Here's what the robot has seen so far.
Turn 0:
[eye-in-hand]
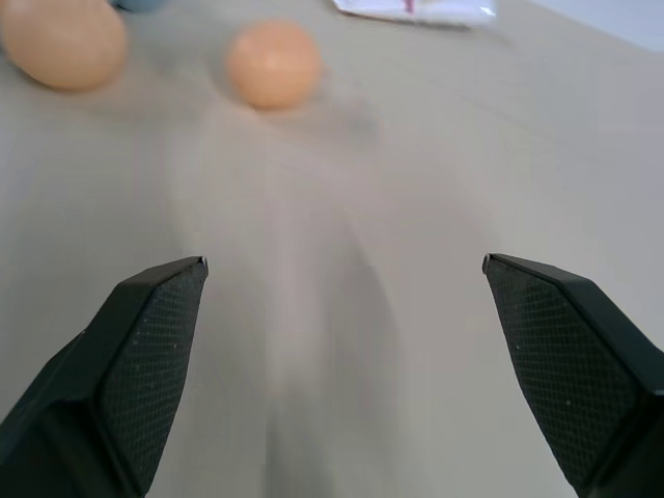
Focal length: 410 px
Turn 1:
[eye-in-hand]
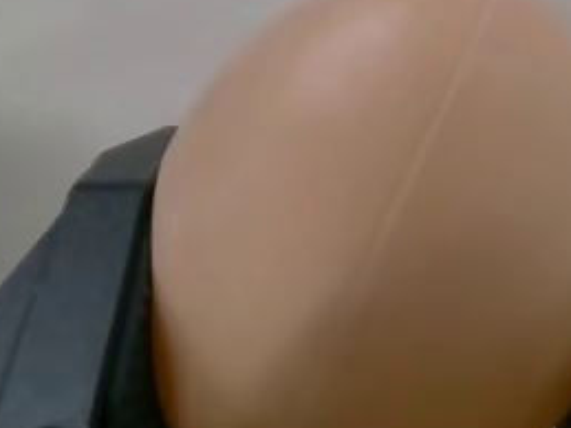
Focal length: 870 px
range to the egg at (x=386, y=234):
6 cm.
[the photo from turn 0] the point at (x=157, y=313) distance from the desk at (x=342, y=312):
8 cm.
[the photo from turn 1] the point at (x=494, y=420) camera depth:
7 cm.
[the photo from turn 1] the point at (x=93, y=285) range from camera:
7 cm.
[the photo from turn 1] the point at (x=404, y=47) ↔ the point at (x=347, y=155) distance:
1 cm.
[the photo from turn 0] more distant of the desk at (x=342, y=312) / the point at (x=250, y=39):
The point at (x=250, y=39).
